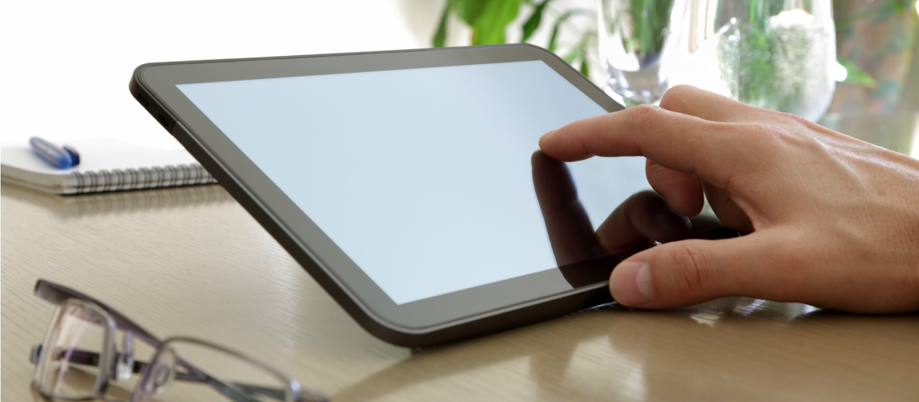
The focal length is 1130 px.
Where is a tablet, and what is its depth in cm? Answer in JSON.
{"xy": [410, 177], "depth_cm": 45.8}
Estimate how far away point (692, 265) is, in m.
0.428
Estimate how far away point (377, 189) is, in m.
0.444
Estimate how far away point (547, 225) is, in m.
0.469
